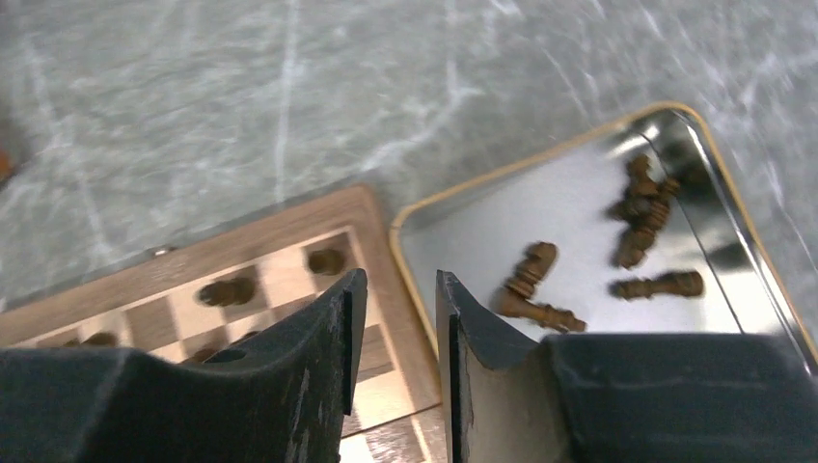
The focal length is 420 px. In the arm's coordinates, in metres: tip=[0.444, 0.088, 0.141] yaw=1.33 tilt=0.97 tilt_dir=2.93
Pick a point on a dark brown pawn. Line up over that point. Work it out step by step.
Dark brown pawn: pixel (325, 260)
Going straight down, the gripper lands at: (414, 278)
Error right in the picture ≈ -0.055 m
Error up in the picture ≈ 0.010 m
Picture right, in the arm's axes = (cos(yaw), sin(yaw)) = (cos(1.33), sin(1.33)) = (0.238, 0.971)
Picture up, in the arm's axes = (-sin(yaw), cos(yaw)) = (-0.971, 0.238)
Move = error right × picture right + error up × picture up = -0.055 × (0.238, 0.971) + 0.010 × (-0.971, 0.238) = (-0.023, -0.051) m
Goal = tip + move = (0.444, 0.088) + (-0.023, -0.051) = (0.421, 0.037) m
Length of the move = √((-0.023)² + (-0.051)²) = 0.056 m
Lined up before moving (within 0.02 m)? 0.056 ≥ 0.02, so no
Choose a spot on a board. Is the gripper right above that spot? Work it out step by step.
Board: pixel (140, 304)
Going straight down, the gripper lands at: (414, 278)
Error right in the picture ≈ -0.177 m
Error up in the picture ≈ -0.017 m
Picture right, in the arm's axes = (cos(yaw), sin(yaw)) = (cos(1.33), sin(1.33)) = (0.238, 0.971)
Picture up, in the arm's axes = (-sin(yaw), cos(yaw)) = (-0.971, 0.238)
Move = error right × picture right + error up × picture up = -0.177 × (0.238, 0.971) + (-0.017) × (-0.971, 0.238) = (-0.026, -0.176) m
Goal = tip + move = (0.444, 0.088) + (-0.026, -0.176) = (0.418, -0.088) m
Length of the move = √((-0.026)² + (-0.176)²) = 0.178 m
Lined up (within 0.02 m)? 0.178 ≥ 0.02, so no
